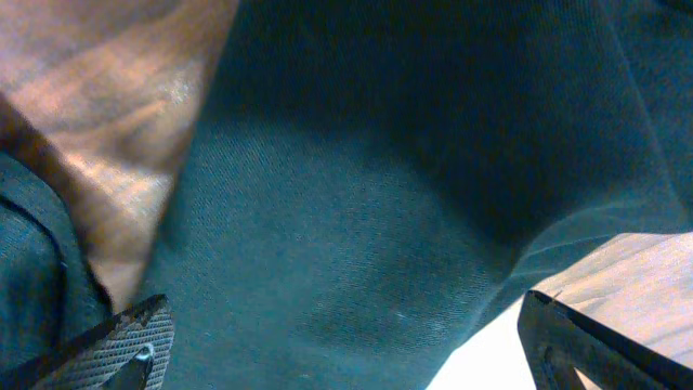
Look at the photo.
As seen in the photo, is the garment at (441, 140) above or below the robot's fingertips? The garment at (441, 140) appears above the robot's fingertips in the photo.
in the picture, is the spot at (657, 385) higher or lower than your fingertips The spot at (657, 385) is lower in the picture.
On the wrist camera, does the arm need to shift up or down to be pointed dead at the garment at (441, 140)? That's a move up.
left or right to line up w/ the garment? right
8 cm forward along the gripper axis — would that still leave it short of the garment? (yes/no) No.
